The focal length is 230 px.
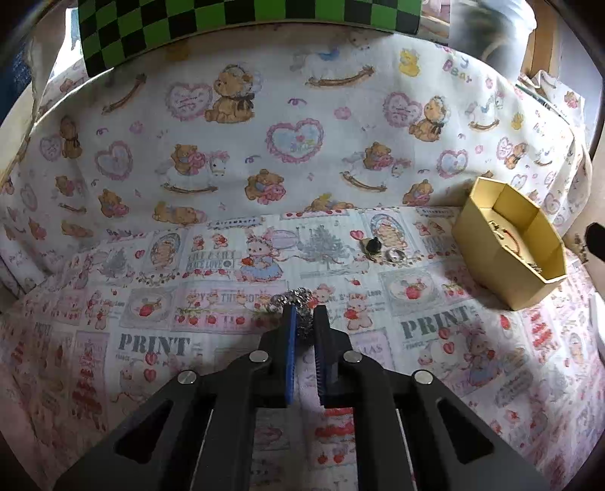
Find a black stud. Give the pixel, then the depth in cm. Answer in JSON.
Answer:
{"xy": [373, 245], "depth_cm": 15.9}

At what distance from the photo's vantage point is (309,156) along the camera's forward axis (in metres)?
0.15

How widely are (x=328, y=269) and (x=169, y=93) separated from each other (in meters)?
0.15

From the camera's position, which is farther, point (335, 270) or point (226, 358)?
point (335, 270)

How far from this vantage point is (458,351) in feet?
0.36

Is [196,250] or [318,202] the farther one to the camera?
[318,202]

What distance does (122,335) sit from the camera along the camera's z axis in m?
0.11

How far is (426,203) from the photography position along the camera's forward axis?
0.19 metres

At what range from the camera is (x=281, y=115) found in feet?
0.40

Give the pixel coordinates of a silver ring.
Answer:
(394,255)

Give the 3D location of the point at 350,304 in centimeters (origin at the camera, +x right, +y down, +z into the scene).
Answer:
(2.9, 3.1, 13.4)

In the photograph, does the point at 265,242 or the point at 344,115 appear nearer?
the point at 344,115

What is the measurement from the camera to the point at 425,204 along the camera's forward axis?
192 mm

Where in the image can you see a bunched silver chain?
(298, 298)

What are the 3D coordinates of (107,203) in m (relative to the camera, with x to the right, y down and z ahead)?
(-0.160, -0.041, 0.140)

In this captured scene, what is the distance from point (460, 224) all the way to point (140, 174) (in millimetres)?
250

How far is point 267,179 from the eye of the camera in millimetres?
157

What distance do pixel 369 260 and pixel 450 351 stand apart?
3.25 inches

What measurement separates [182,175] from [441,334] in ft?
0.65

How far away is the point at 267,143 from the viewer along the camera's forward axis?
0.443ft
